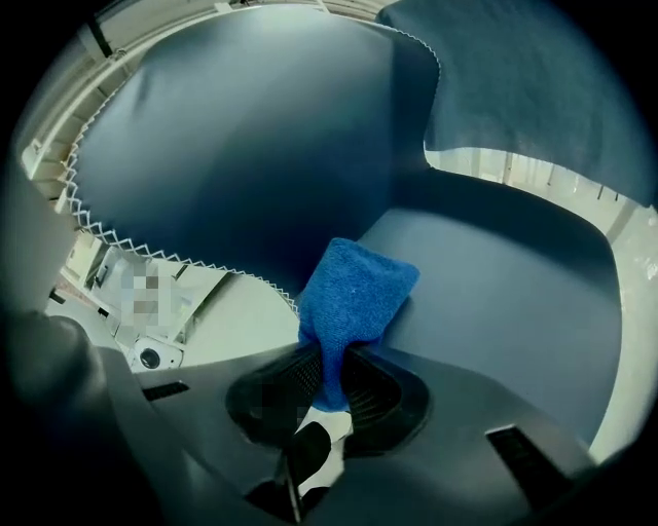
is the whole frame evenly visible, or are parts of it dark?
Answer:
the corners are black from the round fisheye view, while the middle is reasonably lit.
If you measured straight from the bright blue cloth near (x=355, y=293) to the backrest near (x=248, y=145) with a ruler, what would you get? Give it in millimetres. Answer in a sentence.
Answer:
Measured point to point, the bright blue cloth near (x=355, y=293) and the backrest near (x=248, y=145) are 152 mm apart.
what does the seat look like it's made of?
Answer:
it looks like smooth dark leather or vinyl.
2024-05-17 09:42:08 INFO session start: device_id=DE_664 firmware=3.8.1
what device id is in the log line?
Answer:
DE_664
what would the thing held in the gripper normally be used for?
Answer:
it's a cloth, normally used for wiping or cleaning surfaces.
